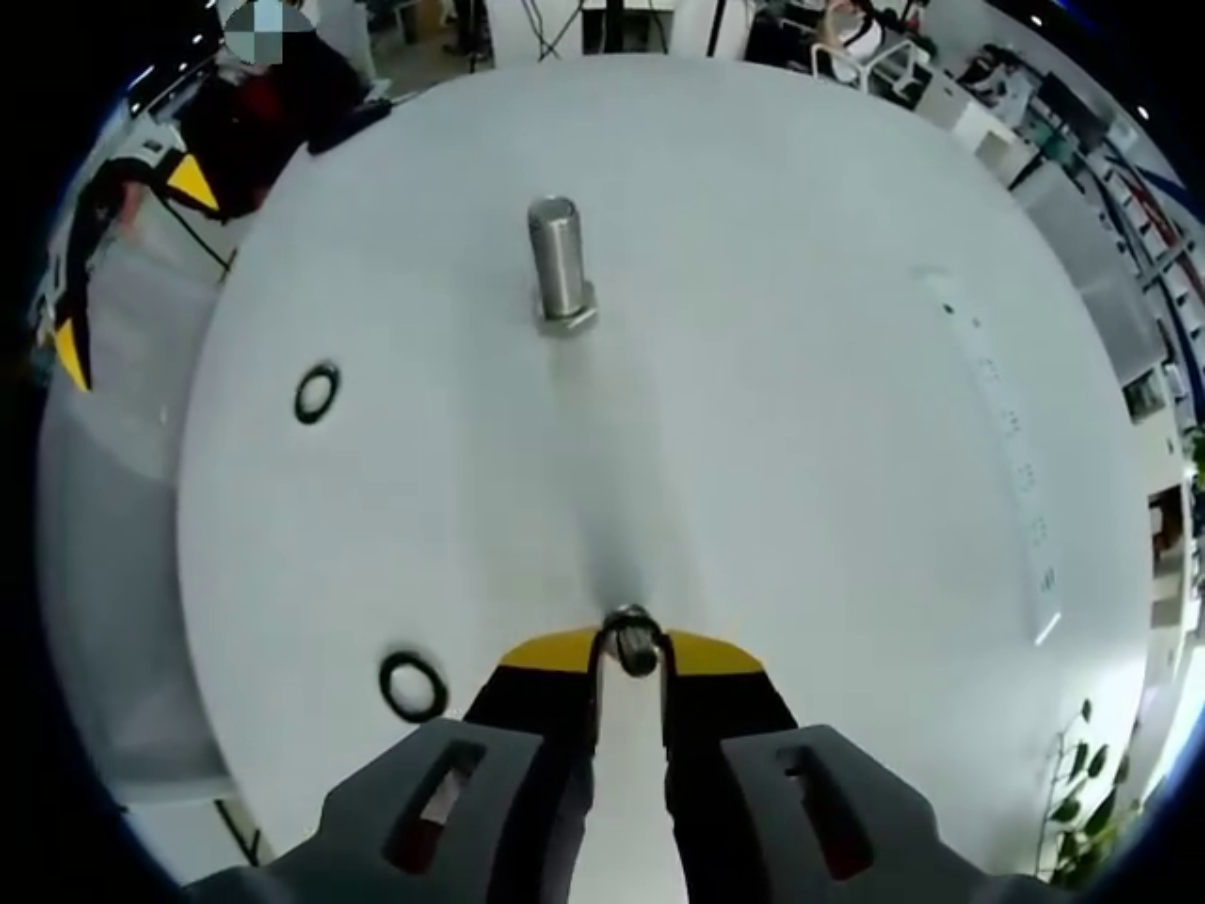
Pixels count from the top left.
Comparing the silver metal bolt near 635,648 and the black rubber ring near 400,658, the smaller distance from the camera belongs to the silver metal bolt.
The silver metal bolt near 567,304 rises 7 cm from the table.
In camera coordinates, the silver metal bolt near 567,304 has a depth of 17 cm.
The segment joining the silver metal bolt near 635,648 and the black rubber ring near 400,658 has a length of 11 cm.
